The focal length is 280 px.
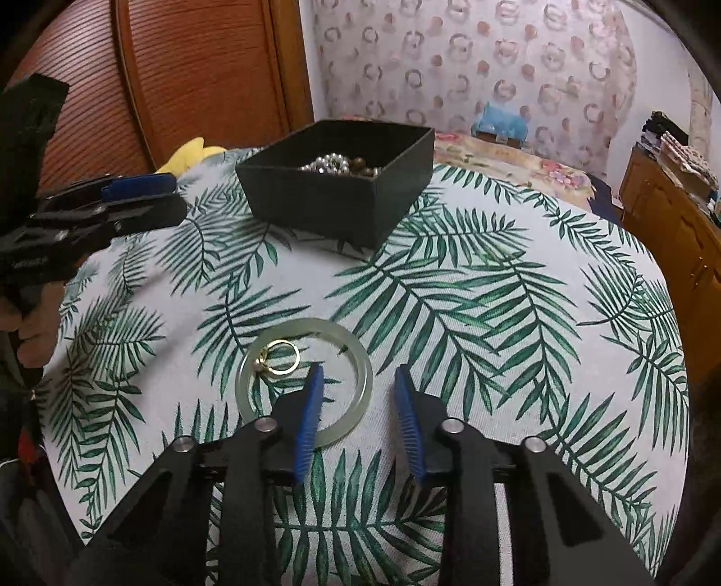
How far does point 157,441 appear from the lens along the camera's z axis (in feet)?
0.38

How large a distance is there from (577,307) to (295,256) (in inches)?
8.08

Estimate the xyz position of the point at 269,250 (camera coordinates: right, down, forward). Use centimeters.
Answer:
(-7.0, -4.2, 20.6)

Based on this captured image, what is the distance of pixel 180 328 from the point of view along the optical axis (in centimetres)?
16.5

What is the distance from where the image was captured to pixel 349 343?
148 millimetres

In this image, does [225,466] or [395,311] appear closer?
[225,466]

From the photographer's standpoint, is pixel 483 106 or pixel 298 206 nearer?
pixel 298 206

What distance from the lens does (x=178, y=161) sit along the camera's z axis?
55.2cm

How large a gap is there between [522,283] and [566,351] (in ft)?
0.18

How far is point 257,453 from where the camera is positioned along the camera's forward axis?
0.07 metres

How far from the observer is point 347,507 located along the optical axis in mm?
97

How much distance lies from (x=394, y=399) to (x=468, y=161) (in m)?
1.11

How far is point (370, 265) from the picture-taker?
0.607 ft

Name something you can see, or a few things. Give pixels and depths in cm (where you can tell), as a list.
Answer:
- pale green jade bangle [360,365]
- leaf-print cloth [495,315]: 15.0 cm
- small gold ring [282,358]

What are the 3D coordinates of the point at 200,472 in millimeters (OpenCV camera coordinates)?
(-47, 49, 61)

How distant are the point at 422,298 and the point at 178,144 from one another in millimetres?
1076

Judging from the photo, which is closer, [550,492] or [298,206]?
[550,492]

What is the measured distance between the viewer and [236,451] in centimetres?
6.5
